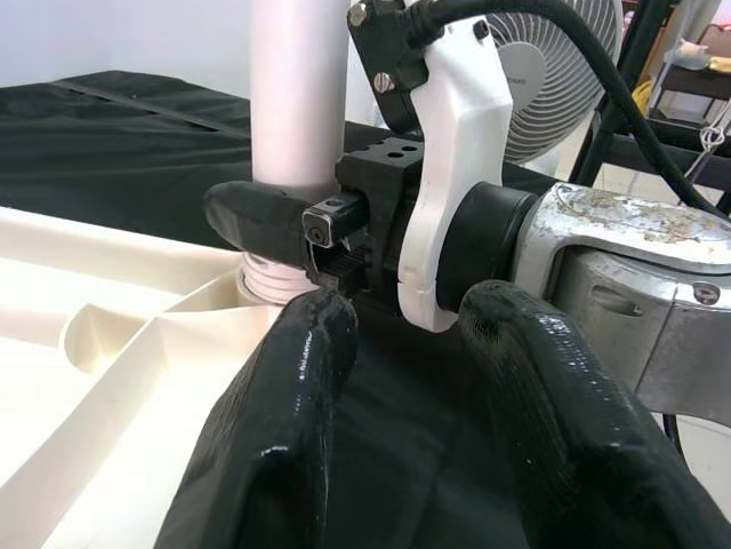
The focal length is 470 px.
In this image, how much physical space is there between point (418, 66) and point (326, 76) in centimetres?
5.4

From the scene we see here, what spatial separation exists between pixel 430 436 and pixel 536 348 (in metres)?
0.152

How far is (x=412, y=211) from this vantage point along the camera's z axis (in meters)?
0.141

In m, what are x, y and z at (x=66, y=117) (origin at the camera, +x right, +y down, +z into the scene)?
(-0.335, -0.179, 0.521)

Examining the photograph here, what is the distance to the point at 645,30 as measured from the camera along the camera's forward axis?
71.5 centimetres

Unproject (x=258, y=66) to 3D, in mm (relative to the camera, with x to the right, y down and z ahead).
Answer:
(-39, -75, 167)

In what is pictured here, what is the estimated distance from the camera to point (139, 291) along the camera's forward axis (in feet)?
0.776

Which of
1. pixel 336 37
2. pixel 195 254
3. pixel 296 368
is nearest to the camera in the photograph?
pixel 296 368

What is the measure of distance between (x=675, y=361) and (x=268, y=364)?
0.099 meters

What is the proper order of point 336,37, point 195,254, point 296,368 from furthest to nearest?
point 195,254 > point 336,37 > point 296,368

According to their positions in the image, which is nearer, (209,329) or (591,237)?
(591,237)

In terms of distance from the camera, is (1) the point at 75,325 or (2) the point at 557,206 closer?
(2) the point at 557,206

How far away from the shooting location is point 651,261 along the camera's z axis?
111 millimetres

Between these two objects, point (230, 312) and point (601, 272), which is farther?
point (230, 312)

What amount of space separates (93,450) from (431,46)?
168 millimetres

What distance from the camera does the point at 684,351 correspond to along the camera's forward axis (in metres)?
0.110

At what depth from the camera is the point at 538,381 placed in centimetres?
6.5

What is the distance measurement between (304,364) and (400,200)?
8.5 cm

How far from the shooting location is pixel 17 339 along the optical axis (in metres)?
0.200

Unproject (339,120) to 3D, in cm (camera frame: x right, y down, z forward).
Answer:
(-1.0, -5.8, 17.4)

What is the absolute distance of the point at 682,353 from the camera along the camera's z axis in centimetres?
11.0

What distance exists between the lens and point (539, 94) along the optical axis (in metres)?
0.488

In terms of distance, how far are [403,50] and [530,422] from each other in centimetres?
9.4
